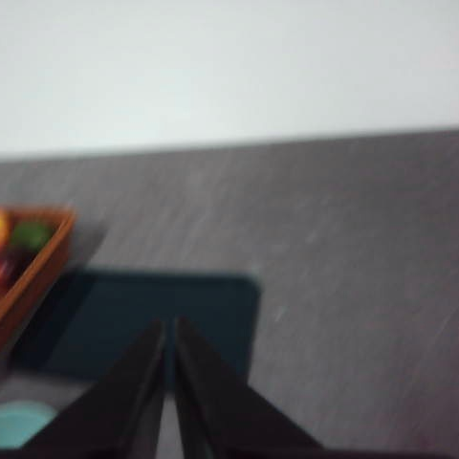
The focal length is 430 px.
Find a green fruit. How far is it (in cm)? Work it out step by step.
Location: (31, 234)
Endpoints: (28, 249), (35, 221)
Apparent size = sqrt((35 - 28)^2 + (249 - 221)^2) = 29 px
True size ≈ 4.1 cm
Depth = focal length * true size / apparent size = 430 * 4.1 / 29 = 60.8 cm
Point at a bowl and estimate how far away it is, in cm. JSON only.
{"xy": [10, 425], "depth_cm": 38.0}
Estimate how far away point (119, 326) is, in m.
0.49
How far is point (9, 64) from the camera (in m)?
0.81
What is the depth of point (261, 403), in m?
0.08
